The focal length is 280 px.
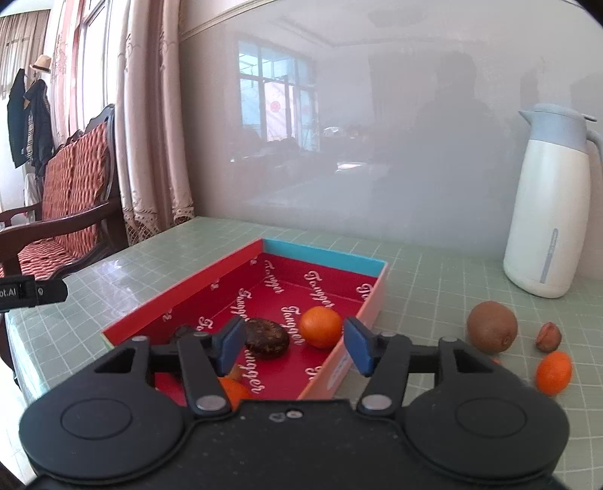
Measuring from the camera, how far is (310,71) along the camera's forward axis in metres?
0.454

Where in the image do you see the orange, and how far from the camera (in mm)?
(320, 326), 236 mm

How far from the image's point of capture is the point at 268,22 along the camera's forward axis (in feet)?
1.464

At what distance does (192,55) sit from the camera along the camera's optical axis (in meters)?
0.572

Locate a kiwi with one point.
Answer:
[492,328]

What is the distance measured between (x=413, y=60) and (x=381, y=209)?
0.280 m

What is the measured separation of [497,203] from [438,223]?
0.372ft

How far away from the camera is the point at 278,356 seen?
23.5 cm

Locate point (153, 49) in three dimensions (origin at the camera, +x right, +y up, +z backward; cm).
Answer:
(-36.8, 53.6, -51.0)

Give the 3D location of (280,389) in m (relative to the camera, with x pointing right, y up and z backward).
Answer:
(-0.012, -0.107, -0.206)

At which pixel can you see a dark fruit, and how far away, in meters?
(268, 337), 0.231 meters

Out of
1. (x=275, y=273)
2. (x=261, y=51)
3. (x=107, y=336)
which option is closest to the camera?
(x=107, y=336)

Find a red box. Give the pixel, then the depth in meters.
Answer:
(181, 302), 0.256 meters

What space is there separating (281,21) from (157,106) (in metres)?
0.374

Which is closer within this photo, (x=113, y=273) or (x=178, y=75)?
(x=113, y=273)

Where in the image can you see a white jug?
(547,211)

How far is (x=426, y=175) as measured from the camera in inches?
16.67

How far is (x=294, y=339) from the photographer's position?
0.262 m

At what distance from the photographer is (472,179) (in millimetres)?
383

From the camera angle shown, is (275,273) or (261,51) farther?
(261,51)

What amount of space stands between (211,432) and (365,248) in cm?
42.7

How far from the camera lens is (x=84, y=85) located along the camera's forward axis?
118.9 cm
